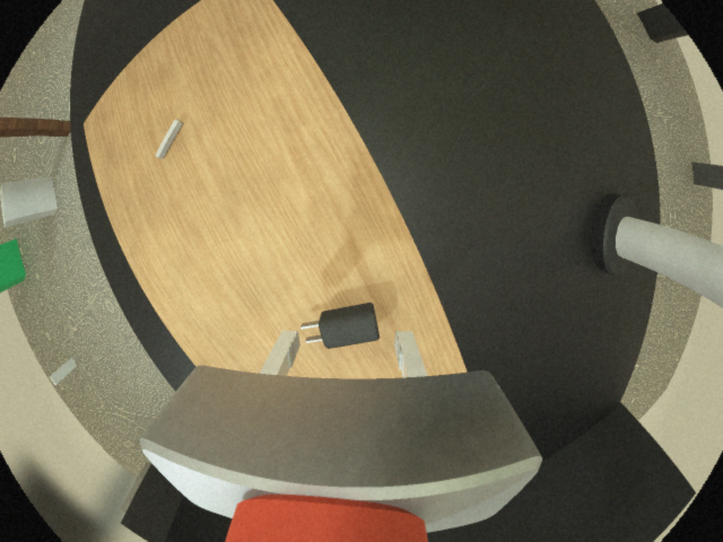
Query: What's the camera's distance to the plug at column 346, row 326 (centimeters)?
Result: About 16.9 centimeters from the camera.
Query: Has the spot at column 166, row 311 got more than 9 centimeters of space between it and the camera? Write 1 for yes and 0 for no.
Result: 1
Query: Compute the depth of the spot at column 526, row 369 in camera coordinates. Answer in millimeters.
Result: 225 millimeters.
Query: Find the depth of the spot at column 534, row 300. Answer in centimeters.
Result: Looks like 19.8 centimeters.
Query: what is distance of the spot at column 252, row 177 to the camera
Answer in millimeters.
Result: The spot at column 252, row 177 sits about 160 millimeters away.
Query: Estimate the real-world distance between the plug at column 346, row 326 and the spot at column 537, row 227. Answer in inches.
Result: Somewhere around 7.0 inches.
